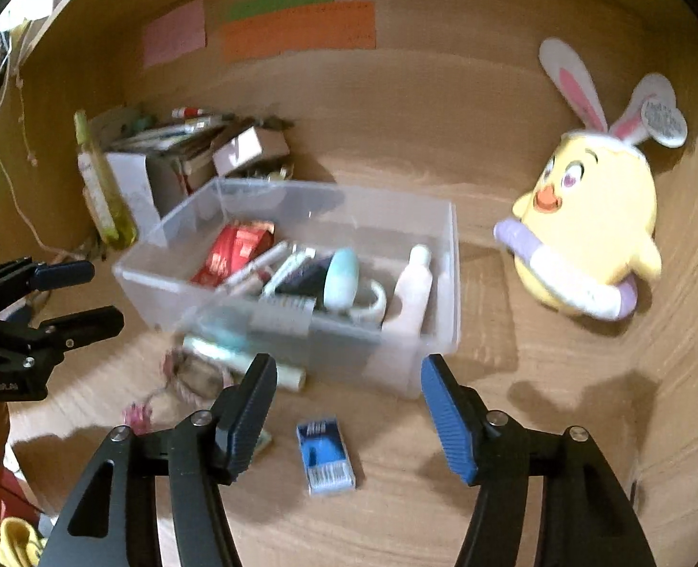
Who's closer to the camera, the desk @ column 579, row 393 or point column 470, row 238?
the desk @ column 579, row 393

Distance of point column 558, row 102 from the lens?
217 mm

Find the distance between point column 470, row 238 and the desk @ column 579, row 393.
222 mm

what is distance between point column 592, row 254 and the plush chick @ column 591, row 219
27 mm

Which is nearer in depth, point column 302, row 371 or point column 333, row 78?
point column 302, row 371

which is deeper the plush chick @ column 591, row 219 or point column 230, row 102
point column 230, row 102

